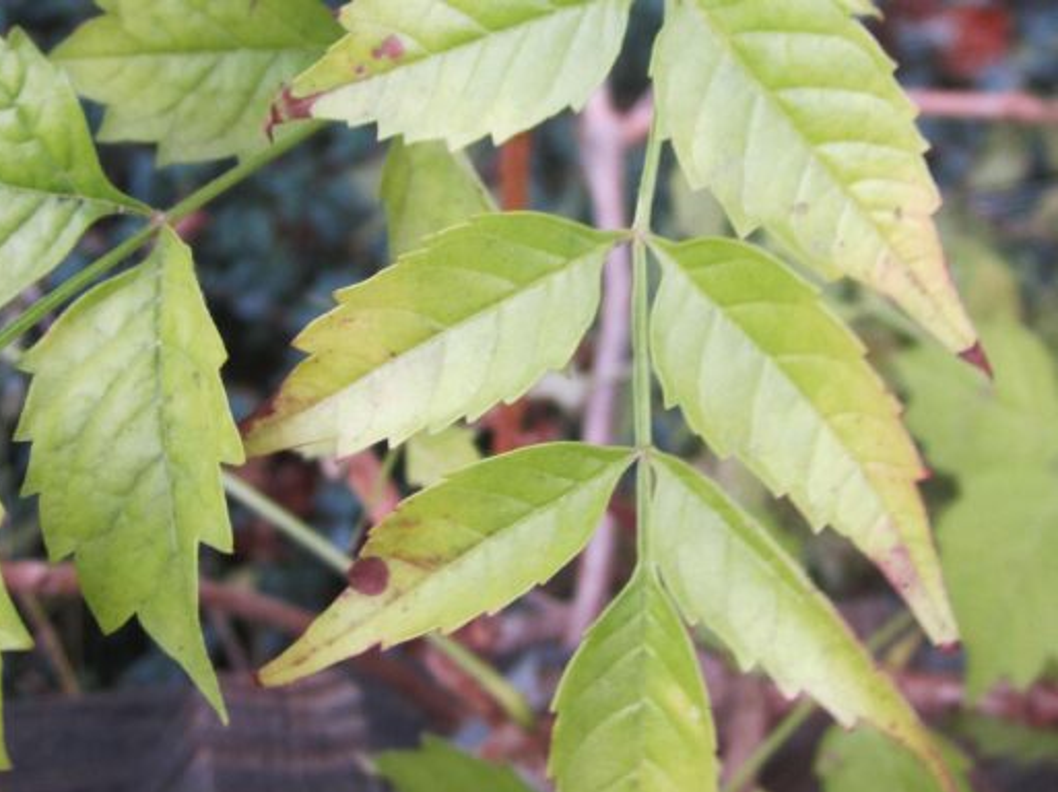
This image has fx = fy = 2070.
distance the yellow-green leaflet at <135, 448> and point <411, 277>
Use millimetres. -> 41 mm
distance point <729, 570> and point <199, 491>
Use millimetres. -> 69 mm
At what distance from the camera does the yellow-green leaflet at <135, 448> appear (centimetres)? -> 26.2 cm
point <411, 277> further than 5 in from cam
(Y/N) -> Y
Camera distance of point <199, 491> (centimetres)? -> 25.8 cm
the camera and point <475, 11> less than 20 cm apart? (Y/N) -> N
